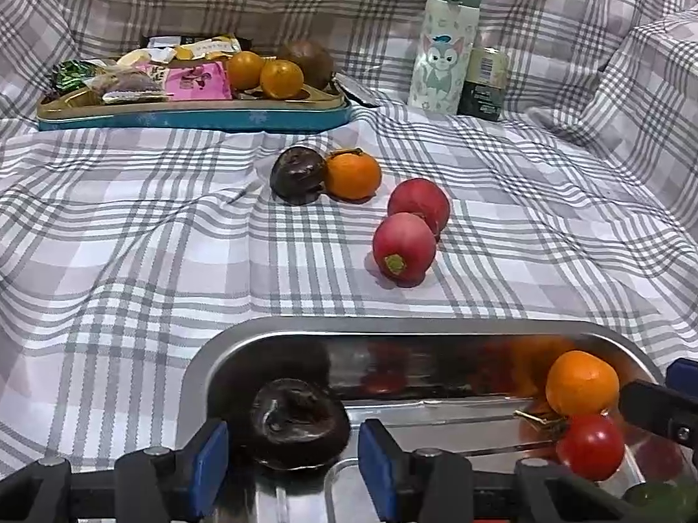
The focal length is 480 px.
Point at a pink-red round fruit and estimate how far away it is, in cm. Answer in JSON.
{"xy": [402, 241], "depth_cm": 25.5}
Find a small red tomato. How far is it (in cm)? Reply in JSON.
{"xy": [589, 448], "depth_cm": 18.9}
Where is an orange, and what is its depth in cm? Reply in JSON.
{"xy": [280, 77], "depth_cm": 38.4}
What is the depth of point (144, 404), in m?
0.192
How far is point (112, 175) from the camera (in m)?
0.333
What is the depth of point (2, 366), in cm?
17.8
